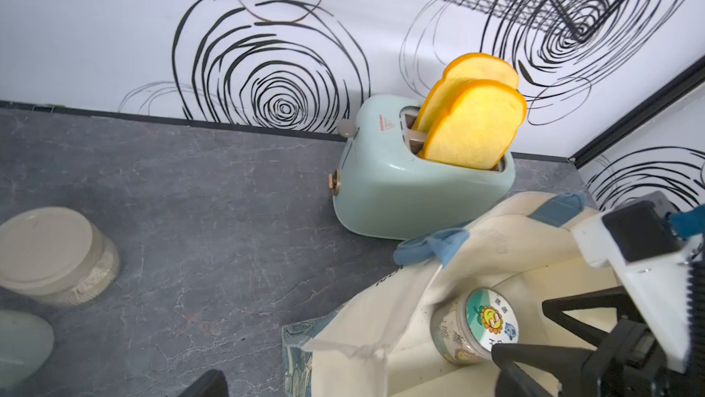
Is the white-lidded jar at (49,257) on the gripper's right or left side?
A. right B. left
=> B.
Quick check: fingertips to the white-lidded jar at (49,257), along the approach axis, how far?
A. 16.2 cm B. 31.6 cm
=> A.
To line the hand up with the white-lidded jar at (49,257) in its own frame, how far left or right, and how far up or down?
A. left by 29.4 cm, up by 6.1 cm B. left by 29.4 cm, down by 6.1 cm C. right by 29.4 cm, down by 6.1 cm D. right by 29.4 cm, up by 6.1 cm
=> B.
